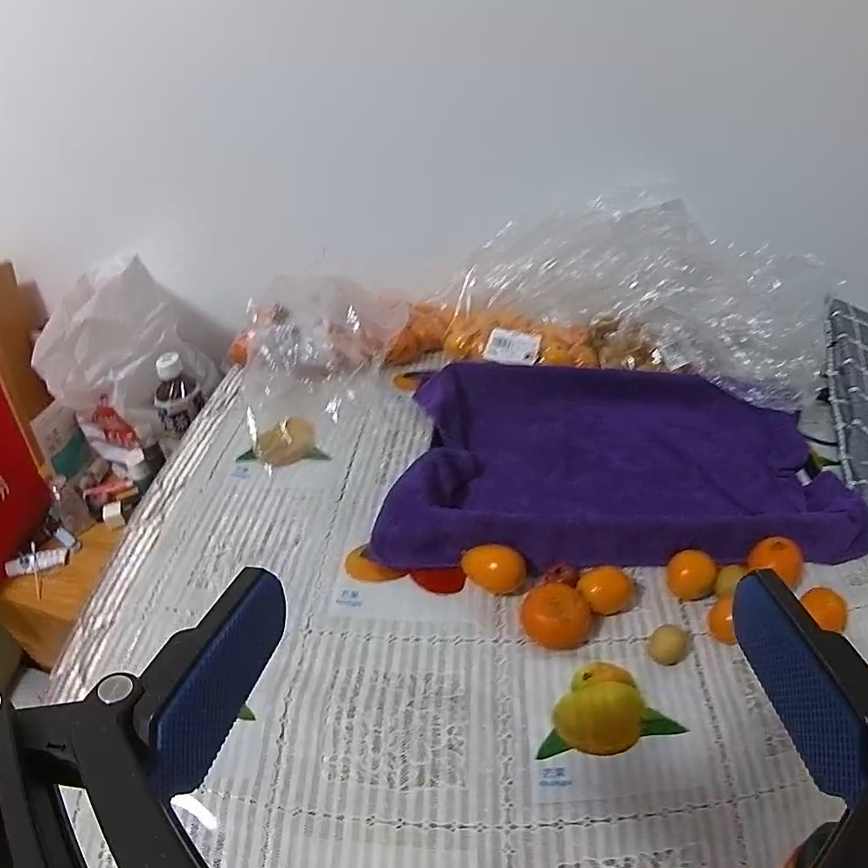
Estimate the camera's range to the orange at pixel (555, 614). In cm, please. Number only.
30.0
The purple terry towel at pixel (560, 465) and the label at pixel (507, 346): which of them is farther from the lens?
label
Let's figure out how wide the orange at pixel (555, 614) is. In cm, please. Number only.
4.3
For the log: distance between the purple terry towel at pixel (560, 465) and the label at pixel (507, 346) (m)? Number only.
0.180
